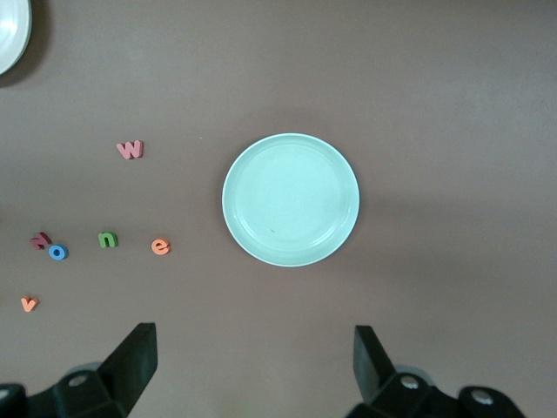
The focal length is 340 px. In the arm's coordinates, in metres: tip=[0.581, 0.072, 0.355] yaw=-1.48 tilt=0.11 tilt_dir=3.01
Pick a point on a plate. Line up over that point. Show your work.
Plate: at (291, 195)
Spot straight below the gripper: (276, 198)
Gap right in the image ≈ 0.021 m
Gap up in the image ≈ 0.004 m
Image right, in the arm's axes = (cos(yaw), sin(yaw)) = (cos(-1.48), sin(-1.48)) = (0.091, -0.996)
Image up, in the arm's axes = (-sin(yaw), cos(yaw)) = (0.996, 0.091)
Move = gap right × image right + gap up × image up = 0.021 × (0.091, -0.996) + 0.004 × (0.996, 0.091) = (0.006, -0.021) m
New position = tip + move = (0.581, 0.072) + (0.006, -0.021) = (0.587, 0.051) m
Length of the move = √(0.006² + (-0.021)²) = 0.022 m
Lined up before moving (within 0.02 m)? 0.022 ≥ 0.02, so no
